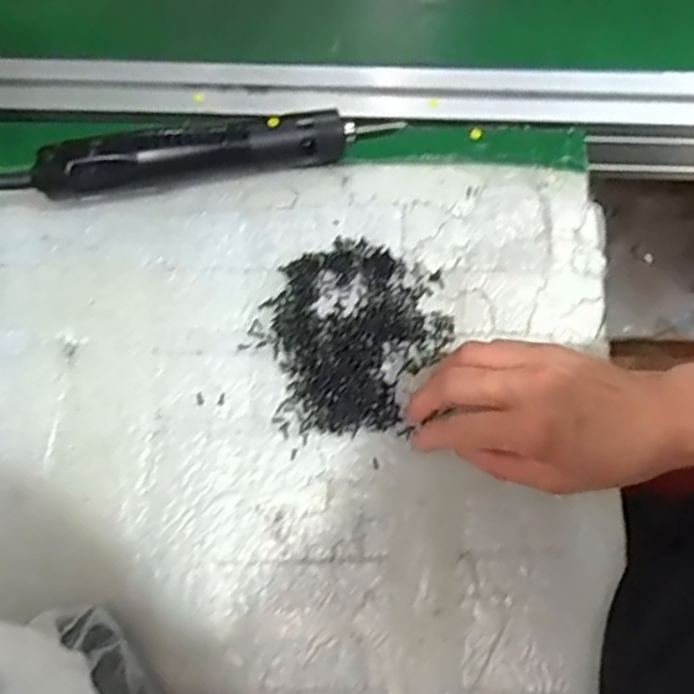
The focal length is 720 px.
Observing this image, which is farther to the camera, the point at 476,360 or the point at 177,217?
the point at 177,217

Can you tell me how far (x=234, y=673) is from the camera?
0.406 meters

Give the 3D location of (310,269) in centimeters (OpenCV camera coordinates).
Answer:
(-2.4, -5.1, 46.9)

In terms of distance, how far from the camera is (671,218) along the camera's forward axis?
106.2cm

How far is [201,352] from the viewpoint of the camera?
456 mm

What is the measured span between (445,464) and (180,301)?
197 mm

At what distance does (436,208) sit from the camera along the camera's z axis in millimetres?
483

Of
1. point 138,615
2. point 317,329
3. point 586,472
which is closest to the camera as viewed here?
point 586,472

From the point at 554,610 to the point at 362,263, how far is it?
0.241 meters

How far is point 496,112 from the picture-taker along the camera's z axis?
51.7 centimetres

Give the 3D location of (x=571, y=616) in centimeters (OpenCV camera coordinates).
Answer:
(13.0, 15.5, 41.4)

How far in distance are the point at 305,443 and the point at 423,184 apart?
192 mm

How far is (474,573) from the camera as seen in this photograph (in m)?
0.426

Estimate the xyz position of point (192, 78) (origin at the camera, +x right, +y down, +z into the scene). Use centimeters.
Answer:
(-11.1, -19.3, 51.7)

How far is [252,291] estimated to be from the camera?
465 millimetres

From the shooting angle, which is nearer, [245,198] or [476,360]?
[476,360]

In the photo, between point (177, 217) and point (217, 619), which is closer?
point (217, 619)

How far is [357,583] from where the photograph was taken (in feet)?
1.389

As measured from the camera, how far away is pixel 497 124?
0.512 meters

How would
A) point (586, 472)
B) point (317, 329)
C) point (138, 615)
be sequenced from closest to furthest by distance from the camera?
point (586, 472), point (138, 615), point (317, 329)

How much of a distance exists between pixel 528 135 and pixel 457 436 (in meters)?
0.236

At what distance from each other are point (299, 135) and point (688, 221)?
78.3 cm

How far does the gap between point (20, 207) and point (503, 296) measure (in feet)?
1.065
